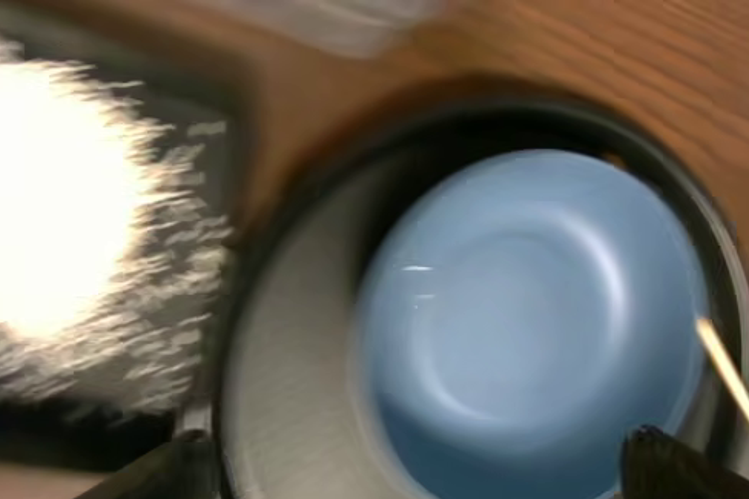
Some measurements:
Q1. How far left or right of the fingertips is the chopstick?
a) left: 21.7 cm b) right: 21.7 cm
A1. b) right: 21.7 cm

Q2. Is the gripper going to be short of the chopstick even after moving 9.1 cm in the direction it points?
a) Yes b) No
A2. a) Yes

